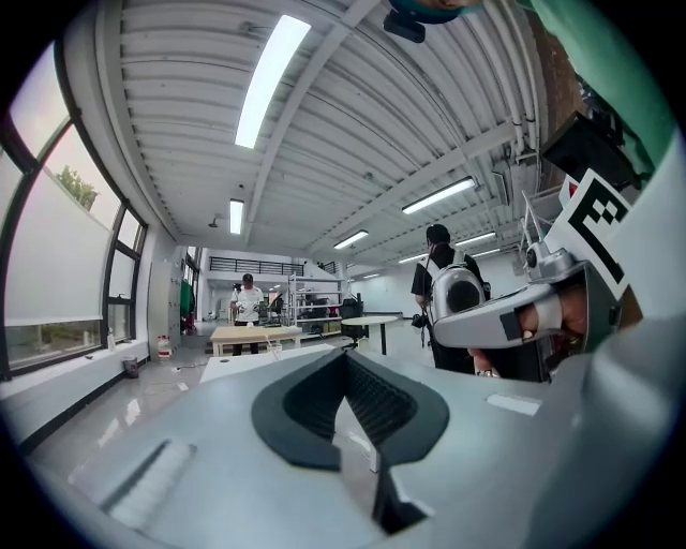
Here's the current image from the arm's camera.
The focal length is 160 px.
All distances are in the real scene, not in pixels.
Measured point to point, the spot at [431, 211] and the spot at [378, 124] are 8.0ft apart.
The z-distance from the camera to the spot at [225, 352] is 9.1ft.
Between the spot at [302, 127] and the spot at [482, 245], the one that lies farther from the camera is the spot at [482, 245].
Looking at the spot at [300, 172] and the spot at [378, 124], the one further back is the spot at [300, 172].
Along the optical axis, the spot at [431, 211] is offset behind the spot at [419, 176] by 3.8ft.
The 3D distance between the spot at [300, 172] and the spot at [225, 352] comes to 12.2ft.
